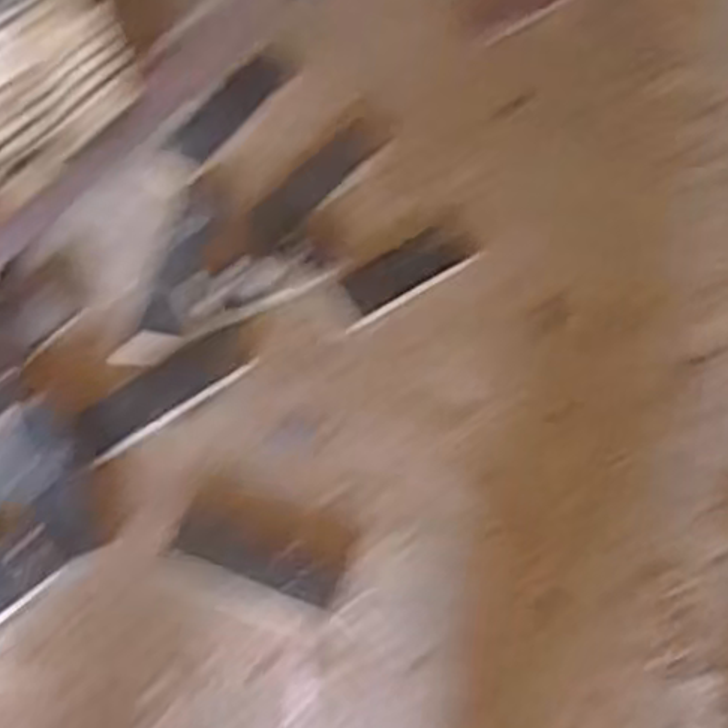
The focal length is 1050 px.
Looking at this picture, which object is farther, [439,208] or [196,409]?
[439,208]

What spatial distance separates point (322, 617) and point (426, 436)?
173 mm

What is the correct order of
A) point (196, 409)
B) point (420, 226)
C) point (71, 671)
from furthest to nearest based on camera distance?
point (420, 226) → point (196, 409) → point (71, 671)

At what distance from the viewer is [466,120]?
43.33 inches

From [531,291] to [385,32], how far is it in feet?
1.193

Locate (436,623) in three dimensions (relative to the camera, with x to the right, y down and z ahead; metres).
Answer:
(0.058, 0.204, 0.850)

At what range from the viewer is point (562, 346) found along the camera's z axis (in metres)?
0.935

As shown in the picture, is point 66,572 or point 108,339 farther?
point 108,339

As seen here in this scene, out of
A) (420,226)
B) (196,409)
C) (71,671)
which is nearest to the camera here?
(71,671)

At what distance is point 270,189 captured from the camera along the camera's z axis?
1.022m

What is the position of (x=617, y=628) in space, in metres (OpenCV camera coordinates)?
(0.202, 0.208, 0.848)

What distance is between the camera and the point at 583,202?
104.1 centimetres

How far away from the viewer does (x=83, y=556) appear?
2.852ft

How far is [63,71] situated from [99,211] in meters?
0.220

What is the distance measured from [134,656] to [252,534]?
128 millimetres

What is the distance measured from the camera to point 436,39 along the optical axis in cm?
113.8

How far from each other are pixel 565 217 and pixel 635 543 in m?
0.332

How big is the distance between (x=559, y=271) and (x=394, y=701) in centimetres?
41.1

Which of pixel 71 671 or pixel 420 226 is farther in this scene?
pixel 420 226

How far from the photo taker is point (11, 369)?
93.4 centimetres

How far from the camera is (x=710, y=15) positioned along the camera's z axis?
41.33 inches

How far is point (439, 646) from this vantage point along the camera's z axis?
0.843 metres

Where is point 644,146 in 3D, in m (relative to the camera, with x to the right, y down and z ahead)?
(0.287, -0.223, 1.053)
